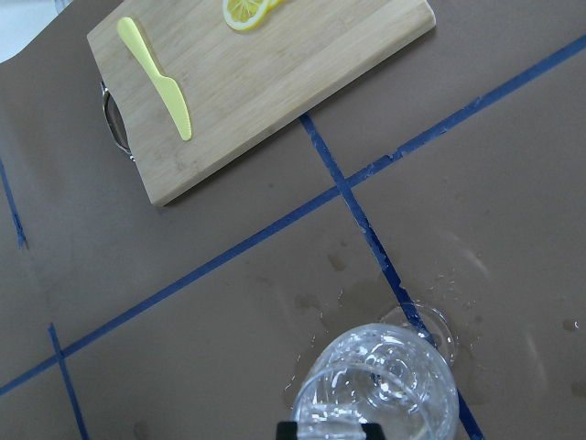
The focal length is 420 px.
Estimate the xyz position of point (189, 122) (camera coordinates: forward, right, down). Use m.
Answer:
(0.441, -0.109, -0.100)

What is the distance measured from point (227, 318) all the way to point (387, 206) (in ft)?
0.640

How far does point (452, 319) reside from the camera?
35.1cm

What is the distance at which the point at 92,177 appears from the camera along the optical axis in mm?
512

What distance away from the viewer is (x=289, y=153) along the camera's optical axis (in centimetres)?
41.7

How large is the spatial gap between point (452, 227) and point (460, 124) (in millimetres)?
88

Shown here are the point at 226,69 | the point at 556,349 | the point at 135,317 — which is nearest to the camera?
the point at 556,349

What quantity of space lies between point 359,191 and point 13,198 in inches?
18.38

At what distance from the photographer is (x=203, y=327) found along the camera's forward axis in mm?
439

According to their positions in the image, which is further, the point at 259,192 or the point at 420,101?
the point at 259,192

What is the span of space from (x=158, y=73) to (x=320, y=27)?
0.601 ft

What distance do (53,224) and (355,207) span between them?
0.385 metres

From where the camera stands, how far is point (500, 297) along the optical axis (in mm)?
339

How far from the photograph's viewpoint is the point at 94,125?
51.6cm

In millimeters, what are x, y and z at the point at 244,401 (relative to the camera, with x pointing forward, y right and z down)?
(415, -48, 180)

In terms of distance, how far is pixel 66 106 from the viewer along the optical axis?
1.760ft

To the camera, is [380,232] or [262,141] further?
[262,141]

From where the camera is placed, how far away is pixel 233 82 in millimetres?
427

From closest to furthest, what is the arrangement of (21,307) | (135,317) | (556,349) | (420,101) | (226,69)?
(556,349) < (420,101) < (226,69) < (135,317) < (21,307)

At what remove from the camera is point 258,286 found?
419 millimetres

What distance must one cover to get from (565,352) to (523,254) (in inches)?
3.09

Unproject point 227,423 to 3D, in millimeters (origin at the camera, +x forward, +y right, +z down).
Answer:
(421, -66, 204)

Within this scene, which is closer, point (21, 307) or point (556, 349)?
point (556, 349)
